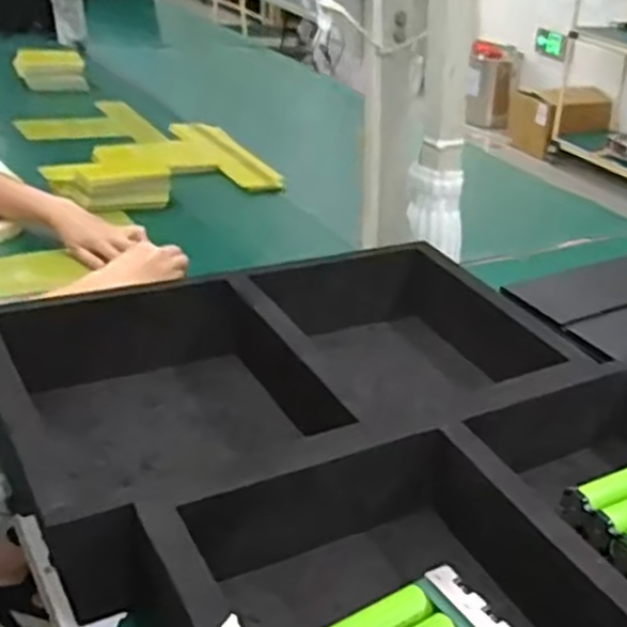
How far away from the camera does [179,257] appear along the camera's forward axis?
118.5cm

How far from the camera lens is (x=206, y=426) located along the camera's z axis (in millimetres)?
871

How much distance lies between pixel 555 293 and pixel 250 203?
28.37 inches

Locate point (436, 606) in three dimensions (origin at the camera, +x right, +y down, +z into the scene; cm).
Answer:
(9.1, 22.1, 52.6)

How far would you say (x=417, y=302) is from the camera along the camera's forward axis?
1.054m

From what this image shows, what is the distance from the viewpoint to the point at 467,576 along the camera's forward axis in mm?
643

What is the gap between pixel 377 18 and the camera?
1065 mm

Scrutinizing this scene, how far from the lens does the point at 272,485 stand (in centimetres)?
64.7

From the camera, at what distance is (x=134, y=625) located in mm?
628

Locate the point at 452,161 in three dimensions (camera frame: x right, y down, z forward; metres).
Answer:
(0.199, -0.201, 1.067)

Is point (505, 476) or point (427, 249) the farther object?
point (427, 249)

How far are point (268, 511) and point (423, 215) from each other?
550 mm

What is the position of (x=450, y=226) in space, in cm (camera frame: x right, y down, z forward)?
(20.1, -11.7, 108.2)

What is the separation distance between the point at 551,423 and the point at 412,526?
19.1 centimetres

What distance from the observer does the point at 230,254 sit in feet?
4.653

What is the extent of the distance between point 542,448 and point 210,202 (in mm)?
975

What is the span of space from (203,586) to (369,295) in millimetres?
600

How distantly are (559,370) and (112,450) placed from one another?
1.587 ft

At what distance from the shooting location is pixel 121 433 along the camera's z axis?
86.1 centimetres
